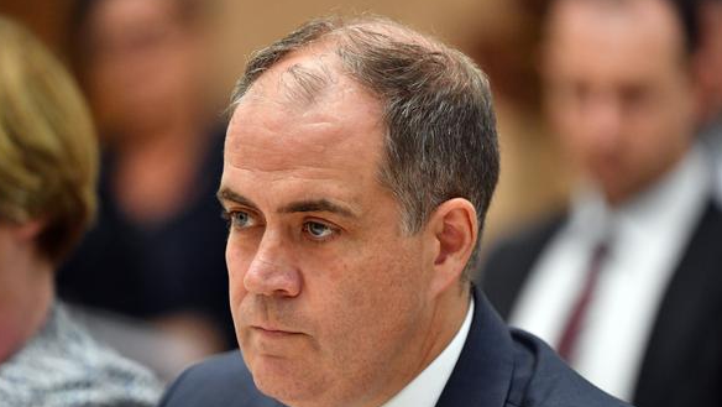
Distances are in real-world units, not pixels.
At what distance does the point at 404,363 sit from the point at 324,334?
247mm

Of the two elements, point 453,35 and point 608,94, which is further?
point 453,35

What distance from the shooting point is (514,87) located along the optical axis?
17795 millimetres

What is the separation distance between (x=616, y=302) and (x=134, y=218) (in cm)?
308

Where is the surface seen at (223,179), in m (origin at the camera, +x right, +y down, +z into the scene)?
(-0.22, -0.04, 5.37)

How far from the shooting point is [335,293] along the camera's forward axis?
5199 mm

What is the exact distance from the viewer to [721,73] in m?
15.6

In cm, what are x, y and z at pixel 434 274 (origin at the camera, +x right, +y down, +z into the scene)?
(12, 11, 540)

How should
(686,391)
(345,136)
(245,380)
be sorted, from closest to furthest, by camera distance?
(345,136) < (245,380) < (686,391)

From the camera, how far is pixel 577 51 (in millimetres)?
10006

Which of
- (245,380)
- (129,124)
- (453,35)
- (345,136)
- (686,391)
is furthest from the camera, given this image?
(453,35)

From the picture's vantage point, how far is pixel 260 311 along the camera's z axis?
17.2 ft

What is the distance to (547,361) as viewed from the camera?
5.74 metres

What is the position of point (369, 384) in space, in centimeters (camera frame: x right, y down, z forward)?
(1, 28, 533)

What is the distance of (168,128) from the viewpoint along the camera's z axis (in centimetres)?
1254

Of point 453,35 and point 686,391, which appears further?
point 453,35

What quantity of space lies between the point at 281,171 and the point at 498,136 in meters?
0.62

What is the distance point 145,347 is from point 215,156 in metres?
2.67

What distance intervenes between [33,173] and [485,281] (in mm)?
3332

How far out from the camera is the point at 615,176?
9803 mm

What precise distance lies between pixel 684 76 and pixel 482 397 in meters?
4.68

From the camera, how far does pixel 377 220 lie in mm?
5223

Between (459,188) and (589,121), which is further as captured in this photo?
(589,121)
